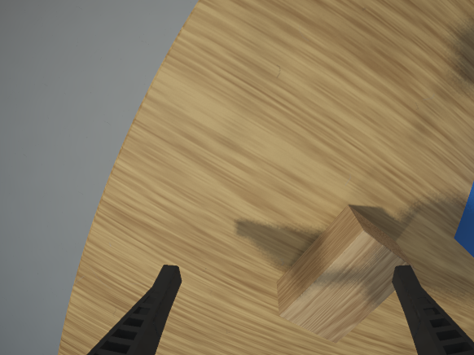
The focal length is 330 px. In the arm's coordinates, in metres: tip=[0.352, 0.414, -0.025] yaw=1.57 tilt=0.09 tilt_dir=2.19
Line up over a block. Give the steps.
Block: pixel (340, 277)
Going straight down, the gripper lands at: (279, 218)
Error right in the image ~ 0.035 m
Error up in the image ~ -0.023 m
Image right, in the arm's axes = (cos(yaw), sin(yaw)) = (cos(1.57), sin(1.57)) = (0.001, 1.000)
Image up, in the arm's axes = (-sin(yaw), cos(yaw)) = (-1.000, 0.001)
Move = error right * image right + error up * image up = 0.035 * (0.001, 1.000) + (-0.023) * (-1.000, 0.001) = (0.023, 0.035) m
New position = tip + move = (0.352, 0.414) + (0.023, 0.035) = (0.375, 0.449) m
Distance to move = sqrt(0.023**2 + 0.035**2) = 0.042 m
Lined up to begin with (within 0.02 m)? 0.042 >= 0.02, so no
